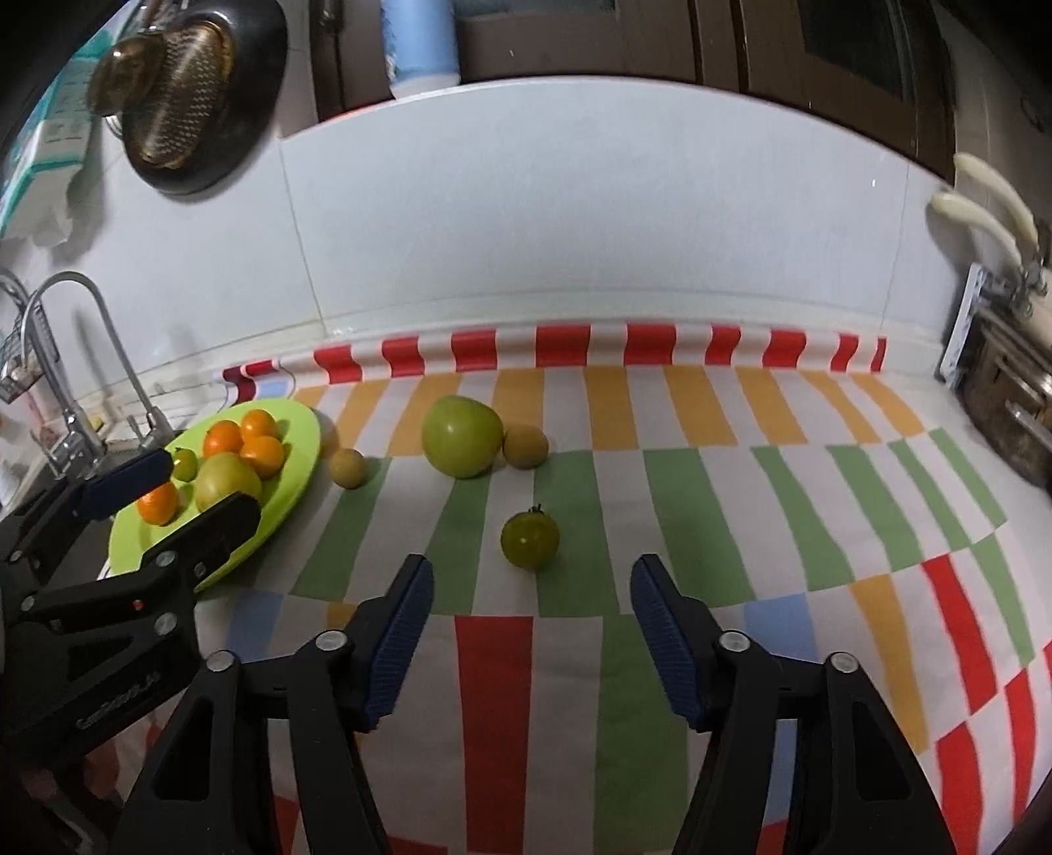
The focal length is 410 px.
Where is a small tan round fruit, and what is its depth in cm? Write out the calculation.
Pixel: (525, 446)
Edges: (502, 445), (549, 449)
Span in the image = √((549 − 502)² + (449 − 445)²) = 47 px
Physical span ≈ 2.8 cm
Distance = focal length × physical span / span in the image = 410 × 2.8 / 47 = 24.4 cm
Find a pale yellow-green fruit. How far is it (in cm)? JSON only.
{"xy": [227, 481], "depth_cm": 19.7}
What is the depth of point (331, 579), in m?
0.19
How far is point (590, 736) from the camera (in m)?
0.13
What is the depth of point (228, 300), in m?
0.31
